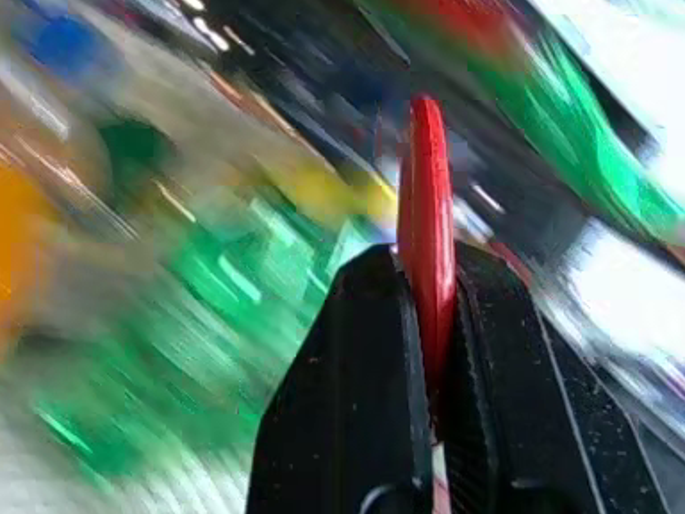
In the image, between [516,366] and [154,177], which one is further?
[154,177]

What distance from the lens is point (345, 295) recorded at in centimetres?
7.7

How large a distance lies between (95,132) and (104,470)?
5.47 inches

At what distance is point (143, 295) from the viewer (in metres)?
0.261

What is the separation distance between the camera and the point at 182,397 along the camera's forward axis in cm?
28.0

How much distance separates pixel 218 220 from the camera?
0.856 feet

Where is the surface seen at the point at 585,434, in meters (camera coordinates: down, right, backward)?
(0.016, 0.022, -0.065)

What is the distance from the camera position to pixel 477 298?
0.077 meters

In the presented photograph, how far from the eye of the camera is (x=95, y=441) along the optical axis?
28.2cm

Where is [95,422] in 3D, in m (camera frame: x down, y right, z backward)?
(0.063, -0.095, -0.279)

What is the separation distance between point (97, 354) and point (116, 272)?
0.108ft

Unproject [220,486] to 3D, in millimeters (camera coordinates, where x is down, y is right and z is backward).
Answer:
(104, -55, -332)

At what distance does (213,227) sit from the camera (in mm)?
260

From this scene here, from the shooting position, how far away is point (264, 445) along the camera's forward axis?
66 mm

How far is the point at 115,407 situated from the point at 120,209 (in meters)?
0.077

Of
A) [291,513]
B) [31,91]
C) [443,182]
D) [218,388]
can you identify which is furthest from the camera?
[218,388]

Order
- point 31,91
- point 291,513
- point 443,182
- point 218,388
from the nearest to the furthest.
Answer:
point 291,513
point 443,182
point 31,91
point 218,388

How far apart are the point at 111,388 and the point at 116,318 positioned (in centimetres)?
2.7

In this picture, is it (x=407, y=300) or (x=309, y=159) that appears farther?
(x=309, y=159)

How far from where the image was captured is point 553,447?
6.2cm

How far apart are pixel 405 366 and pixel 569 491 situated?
0.059 feet

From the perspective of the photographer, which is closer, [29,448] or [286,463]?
[286,463]
